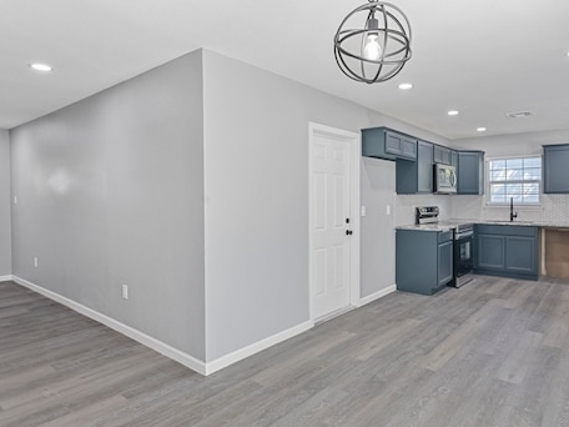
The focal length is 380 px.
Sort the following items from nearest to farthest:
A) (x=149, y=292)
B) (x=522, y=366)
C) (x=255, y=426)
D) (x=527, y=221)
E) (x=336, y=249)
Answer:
(x=255, y=426) < (x=522, y=366) < (x=149, y=292) < (x=336, y=249) < (x=527, y=221)

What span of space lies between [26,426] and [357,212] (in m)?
3.43

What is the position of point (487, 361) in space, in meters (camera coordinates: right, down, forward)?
(1.67, 1.21, 2.99)

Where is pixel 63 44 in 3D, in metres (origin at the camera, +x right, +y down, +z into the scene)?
(-1.65, -1.28, 3.06)

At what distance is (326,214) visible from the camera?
4232mm

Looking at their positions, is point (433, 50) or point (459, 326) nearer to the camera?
point (433, 50)

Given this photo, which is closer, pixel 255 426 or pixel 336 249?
pixel 255 426

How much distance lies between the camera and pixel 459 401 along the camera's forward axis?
245cm

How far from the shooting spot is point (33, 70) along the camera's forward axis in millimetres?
3702

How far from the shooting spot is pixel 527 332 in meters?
3.55

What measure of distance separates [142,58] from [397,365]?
3261 mm

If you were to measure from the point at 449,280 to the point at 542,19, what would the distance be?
3859mm

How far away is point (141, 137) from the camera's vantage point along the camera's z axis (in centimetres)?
368

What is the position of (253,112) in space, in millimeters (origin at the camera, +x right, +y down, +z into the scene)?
(-251, -876, 3350)

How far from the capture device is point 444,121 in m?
5.61

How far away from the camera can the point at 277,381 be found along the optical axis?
287 cm

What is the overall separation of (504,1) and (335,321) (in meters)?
3.26

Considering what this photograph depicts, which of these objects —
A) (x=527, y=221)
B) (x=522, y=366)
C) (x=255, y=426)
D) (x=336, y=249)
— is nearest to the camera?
(x=255, y=426)

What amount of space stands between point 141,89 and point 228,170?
1.28 metres

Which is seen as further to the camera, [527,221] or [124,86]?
[527,221]

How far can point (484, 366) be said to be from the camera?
9.54 ft

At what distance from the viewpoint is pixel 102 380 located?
3087 mm

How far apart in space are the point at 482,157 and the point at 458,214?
3.87 ft
